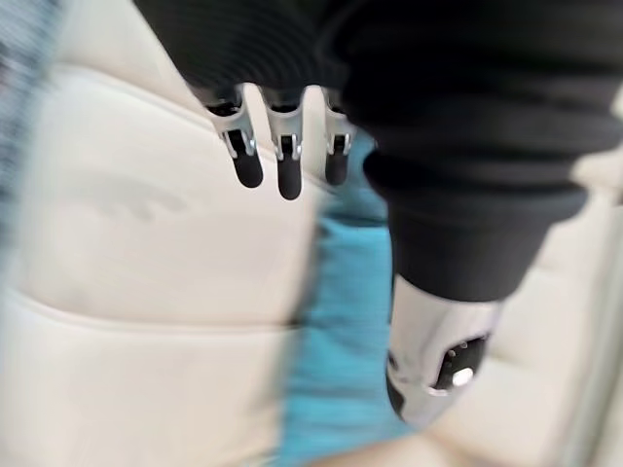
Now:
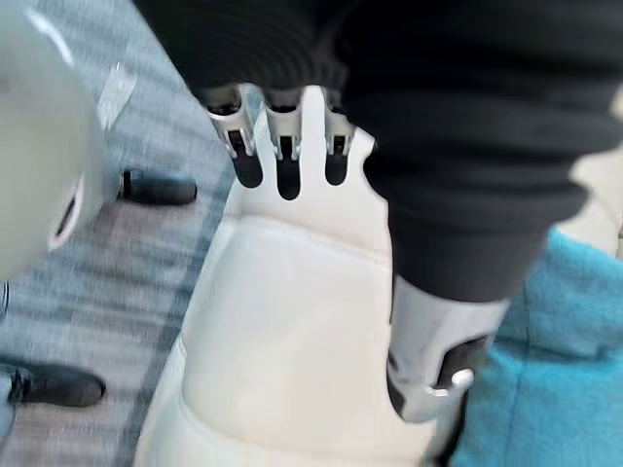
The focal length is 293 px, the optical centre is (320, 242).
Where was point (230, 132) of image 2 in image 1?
on the gripper
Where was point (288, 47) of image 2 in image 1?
on the gripper
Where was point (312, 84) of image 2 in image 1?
on the gripper
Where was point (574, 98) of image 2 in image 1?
on the gripper
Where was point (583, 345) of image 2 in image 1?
hidden
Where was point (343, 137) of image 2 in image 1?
on the gripper
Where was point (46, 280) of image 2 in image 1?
out of view
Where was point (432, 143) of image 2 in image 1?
on the gripper
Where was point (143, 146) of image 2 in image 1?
out of view
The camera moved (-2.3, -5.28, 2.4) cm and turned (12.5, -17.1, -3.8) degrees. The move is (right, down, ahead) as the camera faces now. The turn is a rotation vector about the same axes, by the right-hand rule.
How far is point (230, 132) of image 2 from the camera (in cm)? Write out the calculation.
Same point in image 1: it moves with the camera, so can't triangulate
Depth ≈ 13.5 cm
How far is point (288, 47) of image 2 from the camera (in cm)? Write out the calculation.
Same point in image 1: it moves with the camera, so can't triangulate
Depth ≈ 6.5 cm
